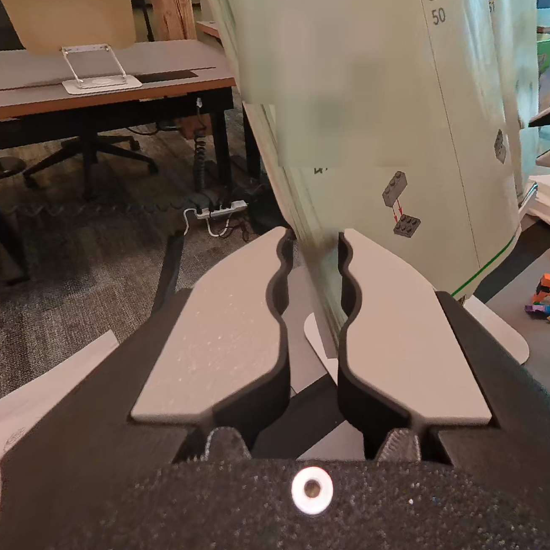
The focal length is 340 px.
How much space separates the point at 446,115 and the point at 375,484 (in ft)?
0.58

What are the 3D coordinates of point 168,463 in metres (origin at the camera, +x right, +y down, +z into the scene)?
(-0.016, 0.030, 0.060)

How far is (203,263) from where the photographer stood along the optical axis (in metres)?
1.56

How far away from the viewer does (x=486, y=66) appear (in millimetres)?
180

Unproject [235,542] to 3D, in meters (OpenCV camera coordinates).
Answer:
(-0.005, 0.034, 0.047)

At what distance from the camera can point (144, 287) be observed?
57.59 inches

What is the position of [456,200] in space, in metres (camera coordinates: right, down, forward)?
(0.104, -0.043, 0.178)

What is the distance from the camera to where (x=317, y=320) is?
0.511 ft

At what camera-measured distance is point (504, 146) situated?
0.20 metres

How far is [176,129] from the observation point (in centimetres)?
259.6

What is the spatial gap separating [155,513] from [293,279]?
0.41m

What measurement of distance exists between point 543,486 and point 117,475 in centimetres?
6.7

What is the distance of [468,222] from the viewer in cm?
18.8

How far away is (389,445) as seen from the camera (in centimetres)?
5.8

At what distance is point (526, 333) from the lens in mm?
378
